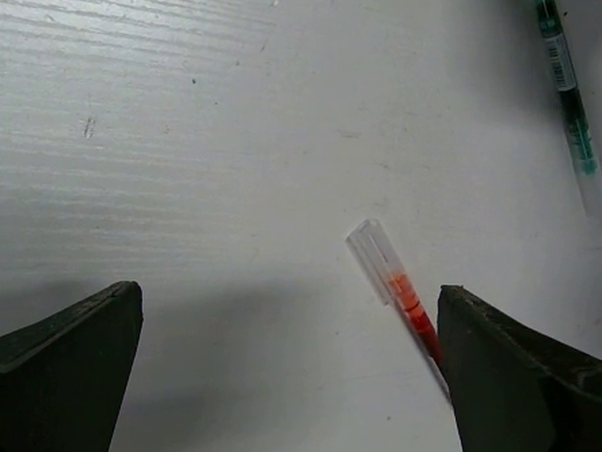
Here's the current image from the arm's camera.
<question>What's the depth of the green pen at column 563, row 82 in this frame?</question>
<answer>It's roughly 27.5 centimeters from the lens.</answer>
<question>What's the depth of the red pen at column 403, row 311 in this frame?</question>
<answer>It's roughly 26.0 centimeters from the lens.</answer>
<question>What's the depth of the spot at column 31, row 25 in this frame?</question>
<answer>It's roughly 16.4 centimeters from the lens.</answer>
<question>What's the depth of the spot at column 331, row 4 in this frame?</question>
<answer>It's roughly 21.0 centimeters from the lens.</answer>
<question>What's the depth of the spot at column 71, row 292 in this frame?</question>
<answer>It's roughly 18.6 centimeters from the lens.</answer>
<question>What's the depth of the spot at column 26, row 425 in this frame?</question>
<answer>It's roughly 9.0 centimeters from the lens.</answer>
